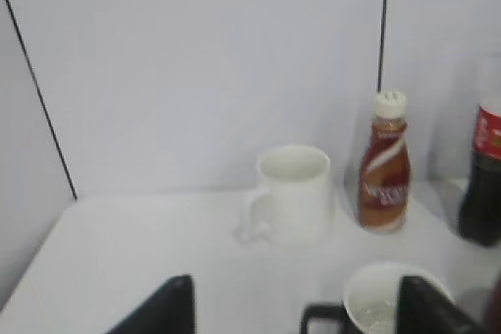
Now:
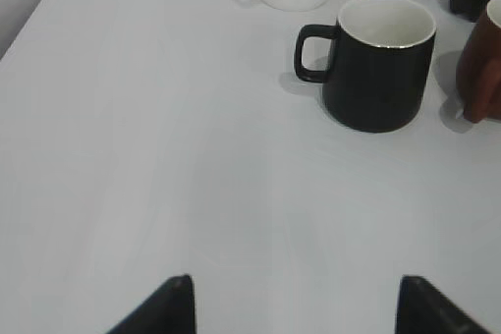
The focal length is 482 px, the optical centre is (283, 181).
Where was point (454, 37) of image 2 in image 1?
[470, 270]
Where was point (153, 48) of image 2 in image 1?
hidden
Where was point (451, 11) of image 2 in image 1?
[463, 235]
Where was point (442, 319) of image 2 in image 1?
on the gripper
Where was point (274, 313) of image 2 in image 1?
out of view
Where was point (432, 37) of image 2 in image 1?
hidden
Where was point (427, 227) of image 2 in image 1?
out of view
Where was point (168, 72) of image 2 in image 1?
out of view
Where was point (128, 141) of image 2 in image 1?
out of view
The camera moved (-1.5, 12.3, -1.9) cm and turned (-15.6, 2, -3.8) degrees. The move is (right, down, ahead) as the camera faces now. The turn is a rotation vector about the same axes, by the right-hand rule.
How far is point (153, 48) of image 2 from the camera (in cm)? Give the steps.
Match in image 1: hidden, so can't triangulate
Estimated depth: about 50.2 cm
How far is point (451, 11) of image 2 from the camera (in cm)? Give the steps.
Match in image 1: (463, 235)
Lens distortion: small
With the camera's turn undone = (463, 235) rotated by (15.6, -2, 3.8) degrees = (445, 114)
Disparity in y = 114 - 11 = 103 px
Pixels from centre = 114 - 181 = -67 px
Depth = (focal length * move down - pixels from centre * move ahead) / disparity = (482 * 12.3 - (-67) * (-1.9)) / 103 = (5928.6 - 127.3) / 103 = 5801.3 / 103 = 56.3 cm
